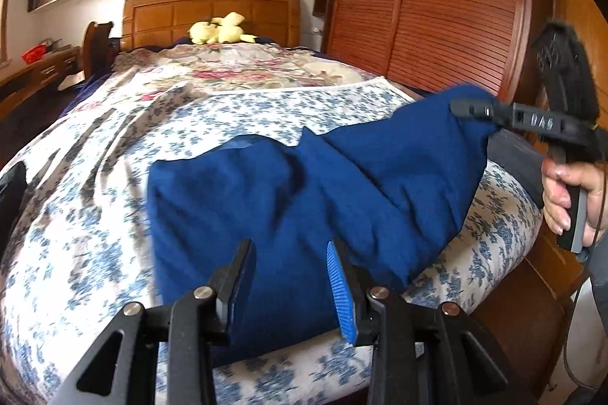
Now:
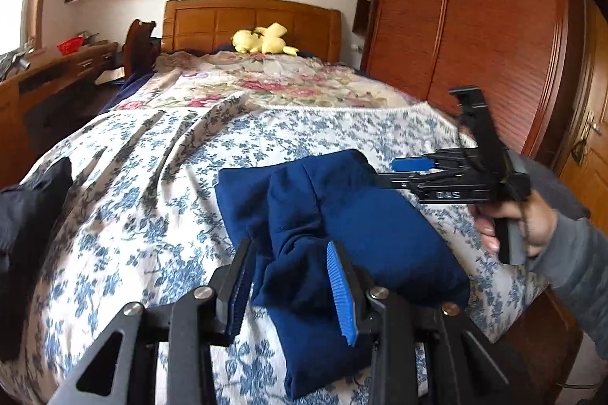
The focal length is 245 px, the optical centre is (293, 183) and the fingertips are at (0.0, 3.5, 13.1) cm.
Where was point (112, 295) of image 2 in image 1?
[49, 278]
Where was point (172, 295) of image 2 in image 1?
[93, 275]
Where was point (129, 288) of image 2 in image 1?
[62, 271]
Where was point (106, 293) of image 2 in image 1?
[45, 277]
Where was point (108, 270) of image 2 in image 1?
[49, 257]
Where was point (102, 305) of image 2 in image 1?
[43, 288]
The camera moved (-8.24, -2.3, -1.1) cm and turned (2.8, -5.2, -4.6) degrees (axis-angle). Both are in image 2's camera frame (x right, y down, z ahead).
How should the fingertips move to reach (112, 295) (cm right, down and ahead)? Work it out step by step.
Same point in image 1: (49, 278)
Lens distortion: too large to triangulate
Depth ≈ 18.7 cm
Right of the camera ≈ -19.3 cm
Down from the camera ≈ 11.9 cm
Offset = (right, down, depth) - fingertips = (-19.3, 11.9, 18.7) - (0.0, 3.5, 13.1) = (-19.3, 8.4, 5.6) cm
Between the fingers? no
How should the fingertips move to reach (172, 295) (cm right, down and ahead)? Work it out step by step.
Same point in image 1: (93, 275)
Lens distortion: too large to triangulate
Depth ≈ 20.8 cm
Right of the camera ≈ -12.2 cm
Down from the camera ≈ 11.4 cm
Offset = (right, down, depth) - fingertips = (-12.2, 11.4, 20.8) - (0.0, 3.5, 13.1) = (-12.2, 7.9, 7.7) cm
Between the fingers? no
